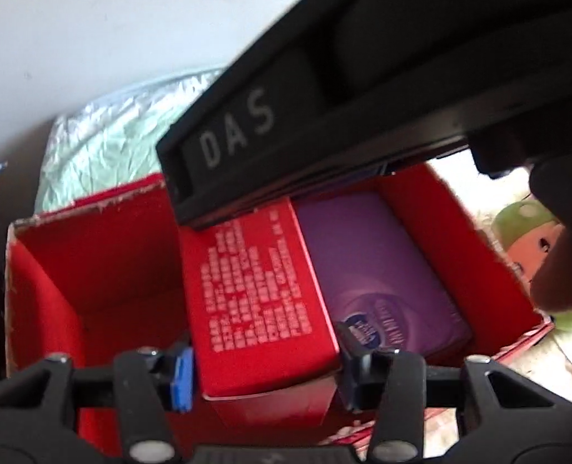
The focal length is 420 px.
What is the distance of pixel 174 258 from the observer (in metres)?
0.322

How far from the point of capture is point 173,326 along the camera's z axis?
0.334 metres

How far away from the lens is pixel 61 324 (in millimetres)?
284

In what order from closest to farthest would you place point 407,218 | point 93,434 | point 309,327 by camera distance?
point 309,327, point 93,434, point 407,218

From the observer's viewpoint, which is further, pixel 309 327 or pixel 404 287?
pixel 404 287

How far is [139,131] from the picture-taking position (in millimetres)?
503

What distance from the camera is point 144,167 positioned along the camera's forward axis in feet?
1.517

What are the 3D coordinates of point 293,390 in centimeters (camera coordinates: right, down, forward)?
(0.2, 4.7, 11.7)

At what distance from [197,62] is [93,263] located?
0.392m

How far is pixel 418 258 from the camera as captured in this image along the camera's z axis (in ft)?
0.998

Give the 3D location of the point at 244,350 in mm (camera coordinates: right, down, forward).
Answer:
(-12, 35, 117)

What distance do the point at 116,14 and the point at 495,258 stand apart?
1.746ft

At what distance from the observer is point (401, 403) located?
0.251 ft

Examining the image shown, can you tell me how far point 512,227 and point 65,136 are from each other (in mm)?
548

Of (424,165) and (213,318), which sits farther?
(424,165)

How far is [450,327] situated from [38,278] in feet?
0.970

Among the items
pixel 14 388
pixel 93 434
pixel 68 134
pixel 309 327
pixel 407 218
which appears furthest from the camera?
pixel 68 134

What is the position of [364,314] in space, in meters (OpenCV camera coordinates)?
(0.052, 0.054, 0.267)

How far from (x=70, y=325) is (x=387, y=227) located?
0.896 ft

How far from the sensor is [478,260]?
0.245 meters

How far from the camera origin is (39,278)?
265 millimetres

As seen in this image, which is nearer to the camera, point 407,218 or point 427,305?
point 427,305

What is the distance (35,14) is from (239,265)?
1.740ft
